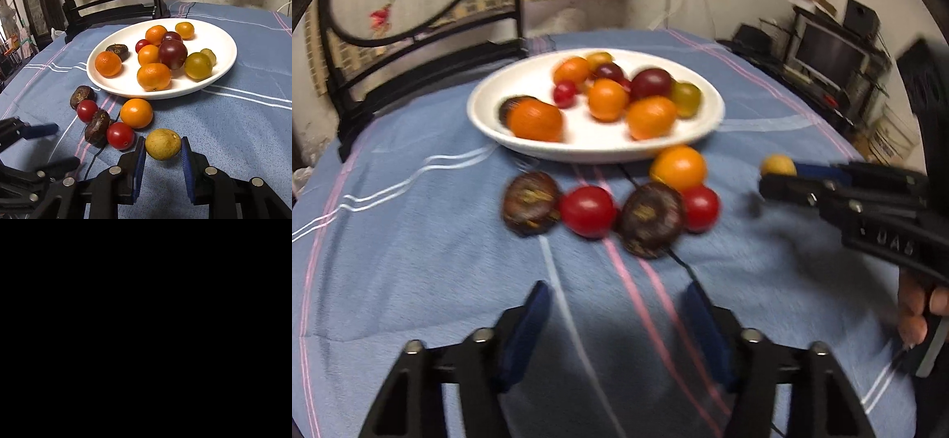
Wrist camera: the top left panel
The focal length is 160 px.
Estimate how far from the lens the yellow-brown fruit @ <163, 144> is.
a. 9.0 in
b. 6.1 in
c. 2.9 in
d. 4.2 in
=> d.
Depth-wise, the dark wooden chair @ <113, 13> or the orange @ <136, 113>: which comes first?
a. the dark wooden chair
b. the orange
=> b.
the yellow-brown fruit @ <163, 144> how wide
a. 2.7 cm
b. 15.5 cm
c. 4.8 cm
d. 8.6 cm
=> a.
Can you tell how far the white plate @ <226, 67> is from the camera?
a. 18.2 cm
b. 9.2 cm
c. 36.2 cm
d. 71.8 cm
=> a.
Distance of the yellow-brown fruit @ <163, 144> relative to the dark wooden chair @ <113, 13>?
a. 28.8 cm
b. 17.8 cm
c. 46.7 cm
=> c.
